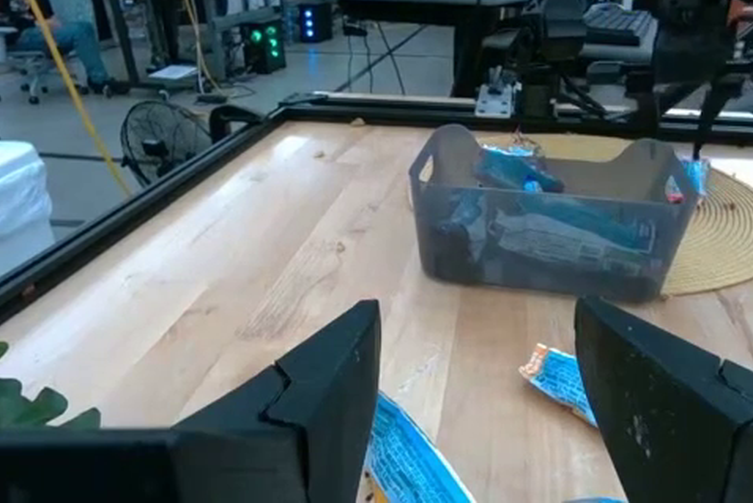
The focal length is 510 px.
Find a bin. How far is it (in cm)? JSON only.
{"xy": [582, 242], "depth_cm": 34.6}
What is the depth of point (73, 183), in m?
2.74
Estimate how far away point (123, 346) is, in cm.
33.2
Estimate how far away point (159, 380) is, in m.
0.31
